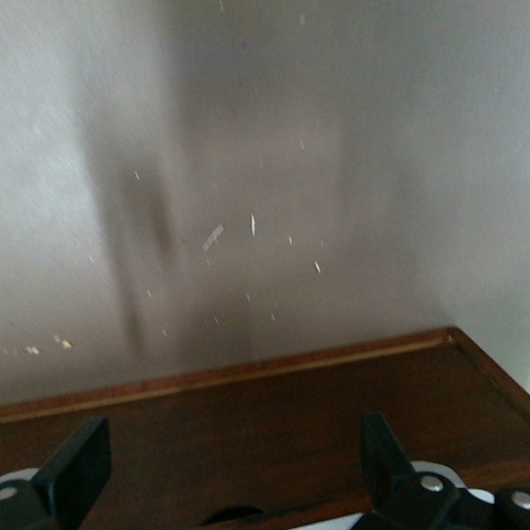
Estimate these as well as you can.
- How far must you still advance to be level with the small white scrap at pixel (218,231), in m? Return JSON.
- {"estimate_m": 0.074}
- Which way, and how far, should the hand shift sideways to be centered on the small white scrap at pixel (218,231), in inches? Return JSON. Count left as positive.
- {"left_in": 0.6}
